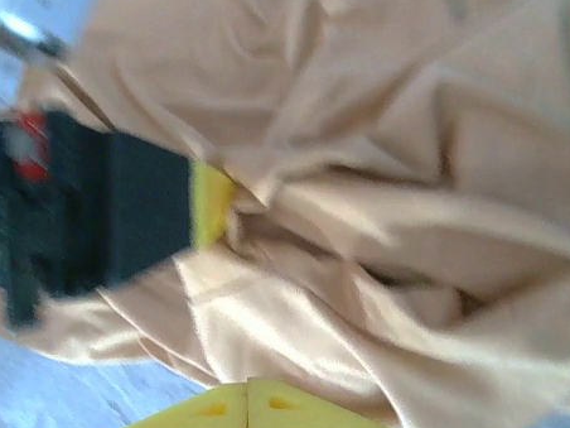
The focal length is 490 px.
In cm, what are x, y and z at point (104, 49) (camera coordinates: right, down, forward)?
(-15.7, -14.2, 41.4)

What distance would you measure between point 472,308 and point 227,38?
25.1cm

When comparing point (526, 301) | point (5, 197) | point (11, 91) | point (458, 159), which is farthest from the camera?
point (11, 91)

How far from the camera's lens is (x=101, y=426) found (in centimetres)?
31.4

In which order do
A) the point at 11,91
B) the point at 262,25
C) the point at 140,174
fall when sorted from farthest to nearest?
the point at 11,91 > the point at 262,25 > the point at 140,174

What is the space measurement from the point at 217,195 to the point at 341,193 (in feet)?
0.165

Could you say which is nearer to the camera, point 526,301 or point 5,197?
point 5,197

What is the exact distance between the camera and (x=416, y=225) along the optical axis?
0.657 ft

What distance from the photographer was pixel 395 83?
247mm

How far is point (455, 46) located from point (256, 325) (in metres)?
0.166

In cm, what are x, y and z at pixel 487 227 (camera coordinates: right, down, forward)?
(7.7, 0.5, 19.6)

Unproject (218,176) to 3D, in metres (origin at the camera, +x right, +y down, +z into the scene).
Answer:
(-0.027, -0.016, 0.202)

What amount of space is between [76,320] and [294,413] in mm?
302

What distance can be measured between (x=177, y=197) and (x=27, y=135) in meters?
0.061

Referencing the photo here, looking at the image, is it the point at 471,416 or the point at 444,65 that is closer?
the point at 471,416

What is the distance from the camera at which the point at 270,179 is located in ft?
0.667

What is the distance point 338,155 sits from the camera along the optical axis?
208 mm

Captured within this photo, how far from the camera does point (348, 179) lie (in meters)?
0.207

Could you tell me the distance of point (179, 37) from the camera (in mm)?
376

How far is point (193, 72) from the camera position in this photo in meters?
0.360

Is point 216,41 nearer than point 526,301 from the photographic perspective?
No

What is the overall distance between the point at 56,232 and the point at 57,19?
6.9cm

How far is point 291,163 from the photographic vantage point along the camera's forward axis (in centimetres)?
20.5
